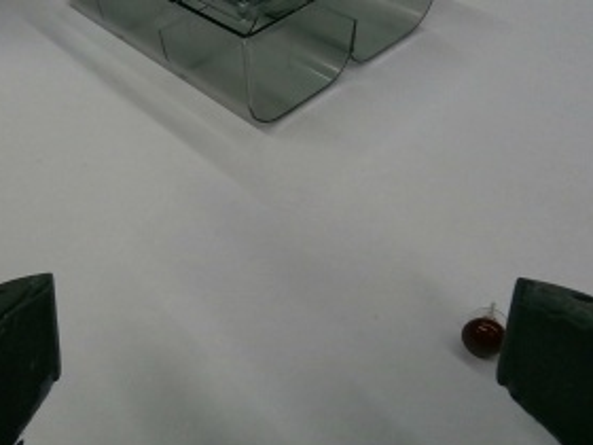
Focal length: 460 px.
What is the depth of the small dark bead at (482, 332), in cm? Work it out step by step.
Physical span ≈ 1.1 cm
Opposite edges: (482, 318), (482, 357)
Span in the image = 357 - 318 = 39 px
Depth = focal length · physical span / span in the image = 460 · 1.1 / 39 = 13.0 cm
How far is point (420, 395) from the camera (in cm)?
12.6
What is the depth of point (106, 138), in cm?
20.4
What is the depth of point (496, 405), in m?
0.122
